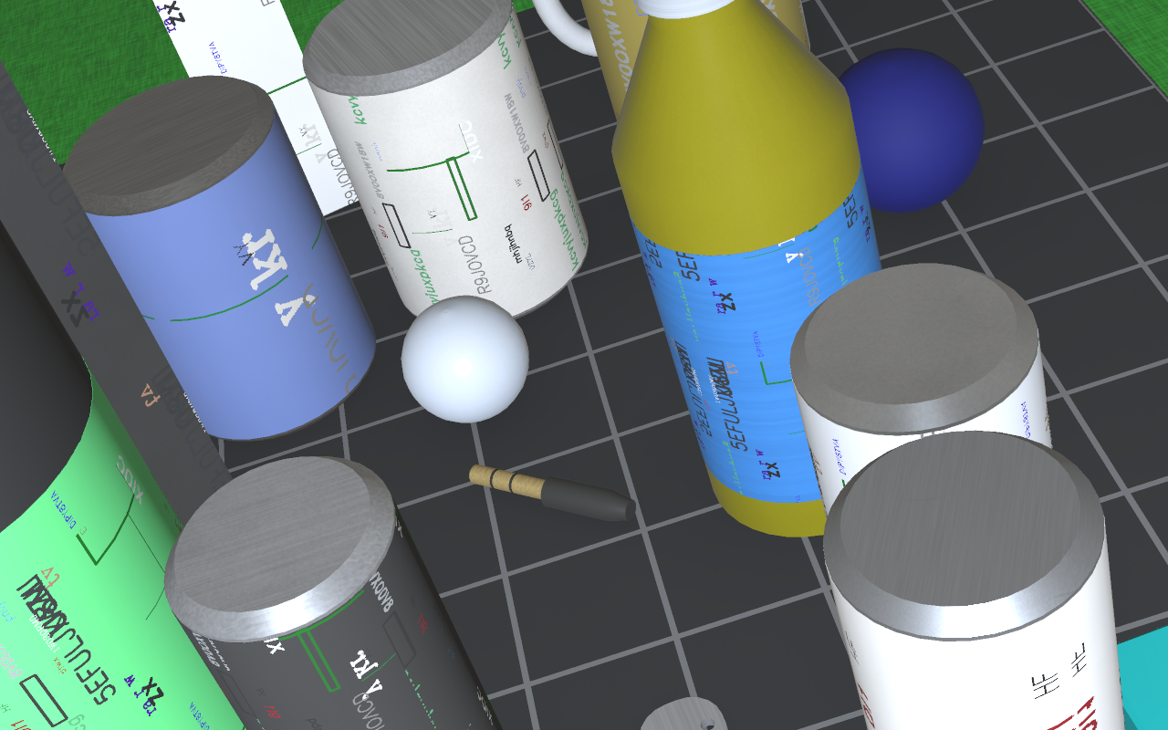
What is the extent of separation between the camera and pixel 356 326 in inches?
24.41

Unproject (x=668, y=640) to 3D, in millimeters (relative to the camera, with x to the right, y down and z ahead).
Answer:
(24, 79, 506)

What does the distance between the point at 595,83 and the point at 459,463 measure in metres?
0.221

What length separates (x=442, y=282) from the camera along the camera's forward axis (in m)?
0.619

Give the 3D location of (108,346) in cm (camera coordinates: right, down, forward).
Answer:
(-13.4, -0.5, 49.7)

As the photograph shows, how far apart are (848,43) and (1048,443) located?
0.360 m

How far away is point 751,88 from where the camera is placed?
434 mm

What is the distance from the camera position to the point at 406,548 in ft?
1.261

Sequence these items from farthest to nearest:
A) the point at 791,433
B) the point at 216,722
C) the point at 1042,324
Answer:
the point at 1042,324 → the point at 791,433 → the point at 216,722

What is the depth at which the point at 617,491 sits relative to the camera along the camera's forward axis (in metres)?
0.544

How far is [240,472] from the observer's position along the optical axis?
0.611m

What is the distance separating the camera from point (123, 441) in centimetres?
41.1

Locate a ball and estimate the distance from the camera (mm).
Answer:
(464, 359), 569 mm

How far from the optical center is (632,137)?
45.2 centimetres

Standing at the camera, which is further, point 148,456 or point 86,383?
point 148,456

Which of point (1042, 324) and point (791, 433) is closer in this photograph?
point (791, 433)

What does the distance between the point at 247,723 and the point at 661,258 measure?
0.531ft

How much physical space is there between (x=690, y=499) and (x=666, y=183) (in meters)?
0.133
